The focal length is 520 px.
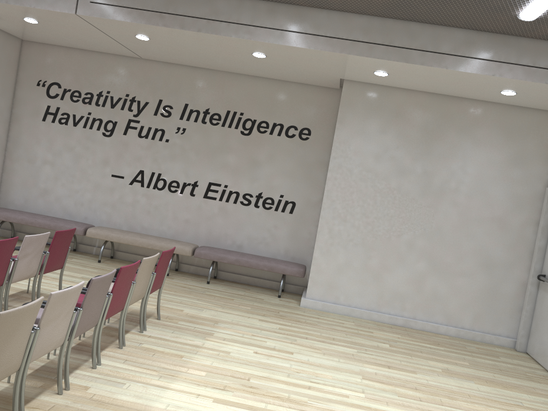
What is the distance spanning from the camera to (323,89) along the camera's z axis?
28.6 ft

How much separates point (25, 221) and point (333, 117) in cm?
543

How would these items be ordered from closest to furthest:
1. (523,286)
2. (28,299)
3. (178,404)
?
(178,404) → (28,299) → (523,286)

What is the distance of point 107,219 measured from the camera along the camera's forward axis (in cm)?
924

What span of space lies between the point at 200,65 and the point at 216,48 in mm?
1596

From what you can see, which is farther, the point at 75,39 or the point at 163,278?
the point at 75,39

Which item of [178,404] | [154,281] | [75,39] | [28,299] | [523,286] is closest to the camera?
[178,404]

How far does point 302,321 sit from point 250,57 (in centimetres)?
378

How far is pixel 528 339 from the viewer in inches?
294

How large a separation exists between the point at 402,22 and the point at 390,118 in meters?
1.80

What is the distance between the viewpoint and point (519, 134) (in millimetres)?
7576

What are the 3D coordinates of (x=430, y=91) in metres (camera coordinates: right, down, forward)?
(2.28, -1.67, 7.56)

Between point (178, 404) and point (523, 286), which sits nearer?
point (178, 404)

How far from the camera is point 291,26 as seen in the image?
20.9 ft

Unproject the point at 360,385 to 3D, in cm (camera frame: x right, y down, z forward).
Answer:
(86, 178, 519)

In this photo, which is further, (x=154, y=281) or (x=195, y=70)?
(x=195, y=70)

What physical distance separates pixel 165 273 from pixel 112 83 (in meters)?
4.48

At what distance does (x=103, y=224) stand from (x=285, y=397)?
5738 millimetres

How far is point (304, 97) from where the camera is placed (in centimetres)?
877

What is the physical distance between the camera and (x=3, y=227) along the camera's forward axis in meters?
9.47

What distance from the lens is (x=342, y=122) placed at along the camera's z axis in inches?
310

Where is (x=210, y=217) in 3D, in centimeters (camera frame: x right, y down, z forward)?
(-109, 21, 903)

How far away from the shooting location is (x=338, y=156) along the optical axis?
7.89 metres
